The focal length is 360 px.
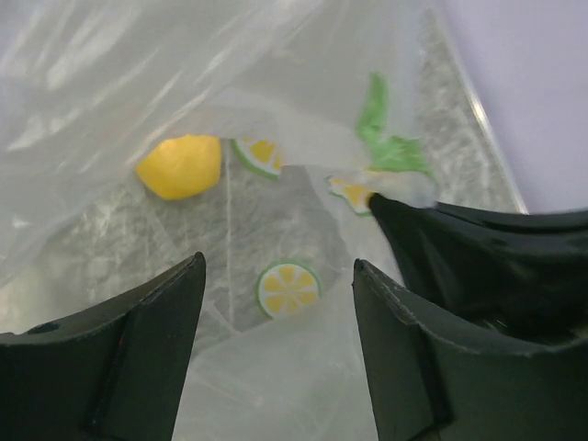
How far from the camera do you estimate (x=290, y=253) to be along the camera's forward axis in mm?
376

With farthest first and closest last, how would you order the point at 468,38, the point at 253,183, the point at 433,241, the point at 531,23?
the point at 468,38 → the point at 531,23 → the point at 253,183 → the point at 433,241

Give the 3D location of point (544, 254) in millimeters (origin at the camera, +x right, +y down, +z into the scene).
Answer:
(99, 12, 141)

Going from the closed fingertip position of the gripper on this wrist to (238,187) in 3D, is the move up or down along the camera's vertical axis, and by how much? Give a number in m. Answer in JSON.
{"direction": "up", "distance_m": 0.053}

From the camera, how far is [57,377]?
0.058m

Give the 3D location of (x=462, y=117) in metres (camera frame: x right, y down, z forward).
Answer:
(0.253, -0.157, 0.532)

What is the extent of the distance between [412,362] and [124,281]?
0.944 feet

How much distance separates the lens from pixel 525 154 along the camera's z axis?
0.573 metres

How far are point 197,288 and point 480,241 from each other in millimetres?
128

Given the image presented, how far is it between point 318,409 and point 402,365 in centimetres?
31.2

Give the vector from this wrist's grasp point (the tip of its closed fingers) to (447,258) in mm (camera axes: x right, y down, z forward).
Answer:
(86, 1, 35)

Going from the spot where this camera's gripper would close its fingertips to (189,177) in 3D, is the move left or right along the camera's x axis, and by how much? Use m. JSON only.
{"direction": "left", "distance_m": 0.086}

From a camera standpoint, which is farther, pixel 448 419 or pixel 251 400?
pixel 251 400

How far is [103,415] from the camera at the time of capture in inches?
2.91

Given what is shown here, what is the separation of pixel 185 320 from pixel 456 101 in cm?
54.0

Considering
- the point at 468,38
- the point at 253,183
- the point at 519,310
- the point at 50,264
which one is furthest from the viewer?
the point at 468,38

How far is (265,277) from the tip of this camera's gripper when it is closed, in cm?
21.5

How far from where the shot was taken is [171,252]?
0.328m

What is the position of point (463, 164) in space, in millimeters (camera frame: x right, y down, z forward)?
(245, -83, 513)

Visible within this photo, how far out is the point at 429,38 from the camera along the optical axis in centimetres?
53.5

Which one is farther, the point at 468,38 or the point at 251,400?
the point at 468,38

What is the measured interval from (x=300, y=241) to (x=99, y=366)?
12.44 inches

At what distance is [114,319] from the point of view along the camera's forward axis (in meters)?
0.081

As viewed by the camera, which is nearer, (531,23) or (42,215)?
(42,215)

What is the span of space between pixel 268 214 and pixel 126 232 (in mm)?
136

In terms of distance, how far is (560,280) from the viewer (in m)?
0.137

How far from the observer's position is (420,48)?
522mm
